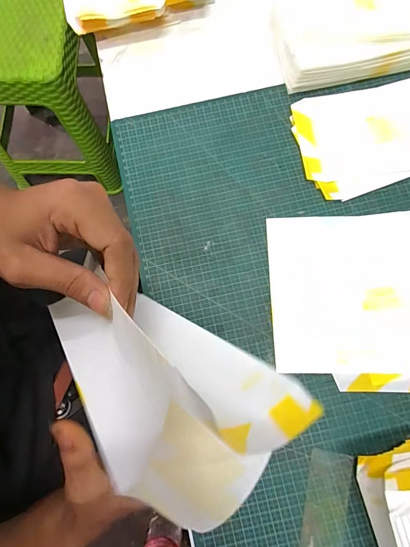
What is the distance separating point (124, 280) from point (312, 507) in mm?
313

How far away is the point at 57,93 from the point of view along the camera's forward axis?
69.4 centimetres

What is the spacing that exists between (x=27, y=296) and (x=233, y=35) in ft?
1.54

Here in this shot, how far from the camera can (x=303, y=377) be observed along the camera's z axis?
0.36 metres

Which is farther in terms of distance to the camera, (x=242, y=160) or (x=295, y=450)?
(x=242, y=160)

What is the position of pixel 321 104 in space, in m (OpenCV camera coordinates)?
(0.146, -0.213, 0.417)

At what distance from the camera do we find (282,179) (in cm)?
39.9

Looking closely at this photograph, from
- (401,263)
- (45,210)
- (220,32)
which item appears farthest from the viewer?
(220,32)

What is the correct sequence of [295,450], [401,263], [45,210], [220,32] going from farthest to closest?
1. [220,32]
2. [401,263]
3. [295,450]
4. [45,210]

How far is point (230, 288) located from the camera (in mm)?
372

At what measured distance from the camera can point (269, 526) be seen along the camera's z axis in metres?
0.33

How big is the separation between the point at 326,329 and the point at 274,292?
6.8 cm

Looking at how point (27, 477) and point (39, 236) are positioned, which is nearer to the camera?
point (39, 236)

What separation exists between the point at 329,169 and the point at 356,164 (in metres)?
0.03

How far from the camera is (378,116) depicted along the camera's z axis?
1.371 ft

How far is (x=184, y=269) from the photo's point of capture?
374 millimetres

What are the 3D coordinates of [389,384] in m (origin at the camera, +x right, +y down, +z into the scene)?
(0.193, 0.115, 0.360)

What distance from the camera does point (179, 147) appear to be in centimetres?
40.0

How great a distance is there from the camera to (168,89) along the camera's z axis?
0.49 meters

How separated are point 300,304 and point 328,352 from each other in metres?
0.06

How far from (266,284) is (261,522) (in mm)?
239

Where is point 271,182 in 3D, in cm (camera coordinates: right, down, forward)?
(7.9, -11.0, 39.7)

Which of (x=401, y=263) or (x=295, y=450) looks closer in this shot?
(x=295, y=450)
